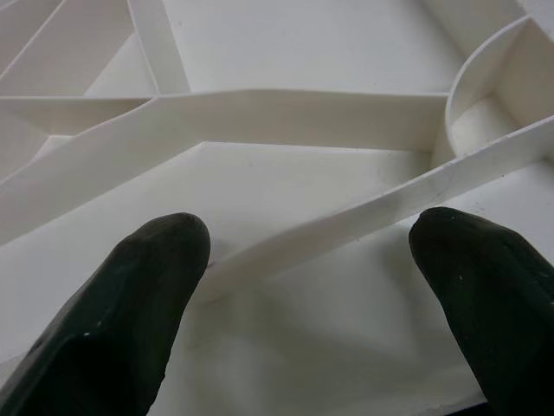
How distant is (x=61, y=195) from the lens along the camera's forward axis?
0.153 meters

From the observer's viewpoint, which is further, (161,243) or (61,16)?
(61,16)

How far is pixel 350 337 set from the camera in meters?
0.105

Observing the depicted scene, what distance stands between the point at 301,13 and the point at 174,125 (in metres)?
0.082

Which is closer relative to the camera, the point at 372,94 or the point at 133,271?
the point at 133,271

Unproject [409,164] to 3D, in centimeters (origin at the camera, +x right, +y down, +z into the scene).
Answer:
(4.6, -1.4, 12.3)

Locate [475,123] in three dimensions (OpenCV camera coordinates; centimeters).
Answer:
(6.8, -2.8, 12.1)

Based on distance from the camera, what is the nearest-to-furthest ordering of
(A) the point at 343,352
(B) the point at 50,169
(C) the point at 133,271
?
(C) the point at 133,271 < (A) the point at 343,352 < (B) the point at 50,169

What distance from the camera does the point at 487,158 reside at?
100 mm

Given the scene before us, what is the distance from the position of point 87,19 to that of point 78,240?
0.384 ft

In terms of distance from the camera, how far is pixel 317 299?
11.3 centimetres

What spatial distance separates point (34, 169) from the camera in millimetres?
142

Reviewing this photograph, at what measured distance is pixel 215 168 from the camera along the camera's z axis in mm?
146

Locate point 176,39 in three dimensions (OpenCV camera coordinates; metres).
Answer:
(-0.053, -0.086, 0.181)

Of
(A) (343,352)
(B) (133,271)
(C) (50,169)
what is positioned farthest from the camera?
(C) (50,169)

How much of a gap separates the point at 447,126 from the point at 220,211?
0.084 meters

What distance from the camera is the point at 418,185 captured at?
0.101 metres

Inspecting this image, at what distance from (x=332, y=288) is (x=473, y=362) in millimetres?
47

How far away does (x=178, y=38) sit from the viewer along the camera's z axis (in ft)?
0.595

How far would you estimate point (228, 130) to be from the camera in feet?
0.464

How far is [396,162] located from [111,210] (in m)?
0.120

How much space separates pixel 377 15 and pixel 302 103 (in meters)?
0.068
